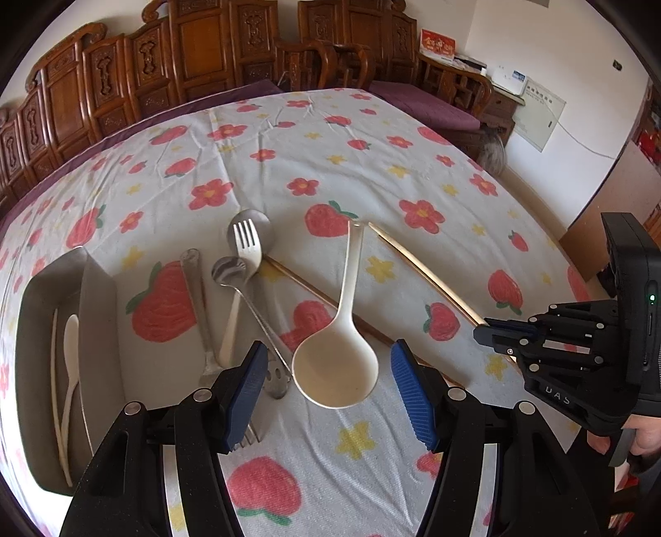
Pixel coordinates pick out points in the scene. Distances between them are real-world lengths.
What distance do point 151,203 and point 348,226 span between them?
0.802 feet

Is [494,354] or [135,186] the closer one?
[494,354]

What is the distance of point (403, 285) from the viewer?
0.21 metres

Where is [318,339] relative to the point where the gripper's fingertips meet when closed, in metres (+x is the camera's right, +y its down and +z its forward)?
(-0.008, 0.005, 0.039)

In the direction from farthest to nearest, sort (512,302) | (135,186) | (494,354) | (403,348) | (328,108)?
(328,108)
(135,186)
(512,302)
(494,354)
(403,348)

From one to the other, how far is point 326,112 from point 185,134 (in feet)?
0.89

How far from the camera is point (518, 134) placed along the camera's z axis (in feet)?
3.61

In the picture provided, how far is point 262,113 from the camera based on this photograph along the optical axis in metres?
0.40

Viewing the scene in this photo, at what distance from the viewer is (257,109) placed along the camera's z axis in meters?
0.41

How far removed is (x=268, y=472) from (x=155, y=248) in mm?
226

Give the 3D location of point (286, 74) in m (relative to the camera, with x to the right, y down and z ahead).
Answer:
(-0.178, -0.844, 0.773)

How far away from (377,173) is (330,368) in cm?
25.0

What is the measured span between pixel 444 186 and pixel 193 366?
1.156ft

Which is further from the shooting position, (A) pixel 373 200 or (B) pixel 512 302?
(A) pixel 373 200

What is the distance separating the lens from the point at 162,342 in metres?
0.17

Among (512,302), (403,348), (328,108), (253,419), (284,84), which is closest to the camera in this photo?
(403,348)

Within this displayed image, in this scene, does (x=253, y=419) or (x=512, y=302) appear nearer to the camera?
(x=253, y=419)

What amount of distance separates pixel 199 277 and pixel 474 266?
0.867 feet

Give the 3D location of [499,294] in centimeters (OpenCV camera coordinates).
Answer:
(17.3, 1.4, 21.8)

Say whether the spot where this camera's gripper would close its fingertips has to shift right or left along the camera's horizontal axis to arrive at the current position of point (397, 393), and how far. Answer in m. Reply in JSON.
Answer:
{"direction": "right", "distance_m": 0.048}

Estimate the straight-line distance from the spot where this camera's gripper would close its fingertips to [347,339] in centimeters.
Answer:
4.3

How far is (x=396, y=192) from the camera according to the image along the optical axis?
11.17 inches

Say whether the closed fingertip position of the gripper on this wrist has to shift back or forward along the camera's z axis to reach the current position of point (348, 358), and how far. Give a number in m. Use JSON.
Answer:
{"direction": "forward", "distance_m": 0.032}

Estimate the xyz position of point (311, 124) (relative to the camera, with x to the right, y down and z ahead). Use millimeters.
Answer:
(-31, -267, 373)

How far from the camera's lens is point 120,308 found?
17.5 centimetres

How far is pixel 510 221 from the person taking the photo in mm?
288

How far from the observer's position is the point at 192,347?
16.8 cm
